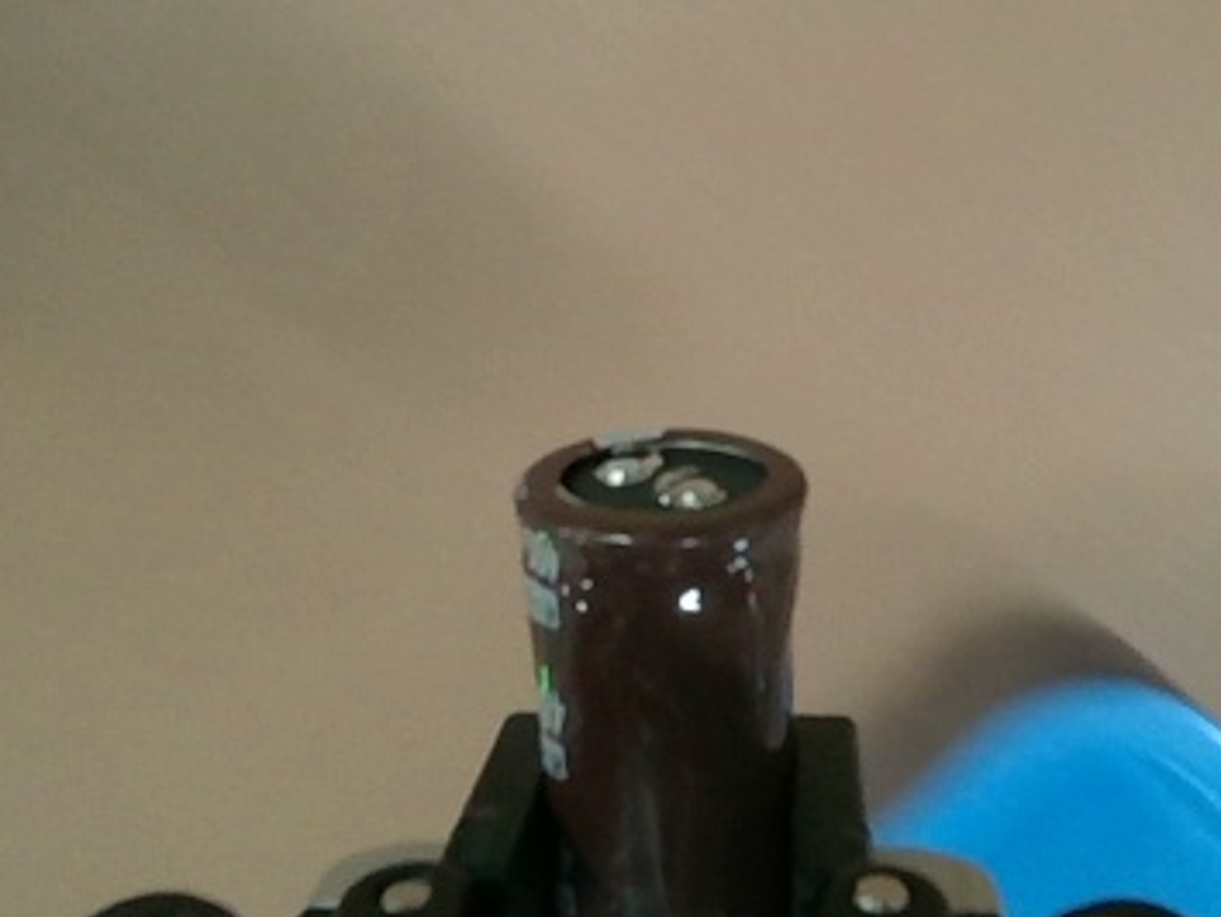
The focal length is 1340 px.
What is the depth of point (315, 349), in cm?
32.1
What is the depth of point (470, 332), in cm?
31.8
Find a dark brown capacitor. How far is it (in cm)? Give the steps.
Position in the image: (657, 739)
Opposite edges: (543, 746), (788, 746)
Apparent span = 788 - 543 = 245 px
Physical span ≈ 2.5 cm
Depth = focal length × physical span / apparent span = 1340 × 2.5 / 245 = 13.7 cm
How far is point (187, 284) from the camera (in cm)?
32.1
